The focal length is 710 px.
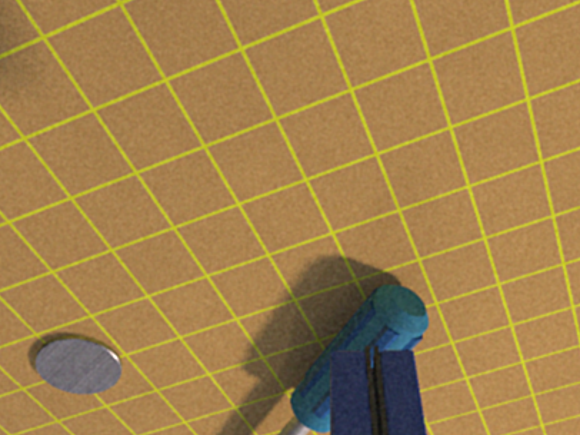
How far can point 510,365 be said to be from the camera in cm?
22.5

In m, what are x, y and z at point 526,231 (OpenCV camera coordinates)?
(0.064, 0.004, 0.191)

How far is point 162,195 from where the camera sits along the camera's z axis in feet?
0.594

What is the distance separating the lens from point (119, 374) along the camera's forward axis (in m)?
0.219

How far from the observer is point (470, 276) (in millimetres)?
201

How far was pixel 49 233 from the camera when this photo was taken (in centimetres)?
18.7

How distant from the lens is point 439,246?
19.4 centimetres

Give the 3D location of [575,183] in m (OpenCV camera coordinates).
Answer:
(0.073, -0.009, 0.182)

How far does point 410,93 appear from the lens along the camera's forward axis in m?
0.166

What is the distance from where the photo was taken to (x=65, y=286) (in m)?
0.199
